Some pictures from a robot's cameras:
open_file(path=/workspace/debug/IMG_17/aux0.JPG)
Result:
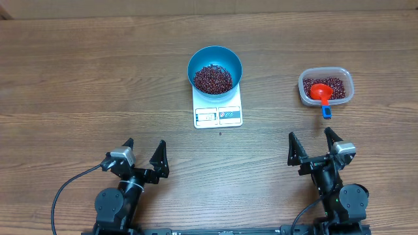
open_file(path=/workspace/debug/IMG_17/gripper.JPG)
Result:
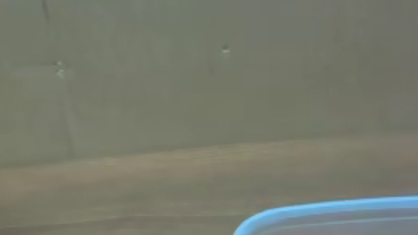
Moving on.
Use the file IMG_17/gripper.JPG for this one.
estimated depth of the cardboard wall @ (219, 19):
0.594 metres
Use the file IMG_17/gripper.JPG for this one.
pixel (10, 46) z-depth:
0.590 metres
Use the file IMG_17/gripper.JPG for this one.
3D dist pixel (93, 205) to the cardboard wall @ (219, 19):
0.245 metres
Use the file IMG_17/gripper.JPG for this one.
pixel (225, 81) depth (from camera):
0.616 metres
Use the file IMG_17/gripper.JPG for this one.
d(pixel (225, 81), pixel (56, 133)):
0.214 metres
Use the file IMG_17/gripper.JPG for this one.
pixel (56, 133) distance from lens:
0.629 metres
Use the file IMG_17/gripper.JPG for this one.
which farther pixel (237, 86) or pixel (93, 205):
pixel (237, 86)
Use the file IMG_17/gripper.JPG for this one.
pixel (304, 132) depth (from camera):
0.640 metres
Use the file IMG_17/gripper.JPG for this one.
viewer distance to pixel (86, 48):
0.596 metres
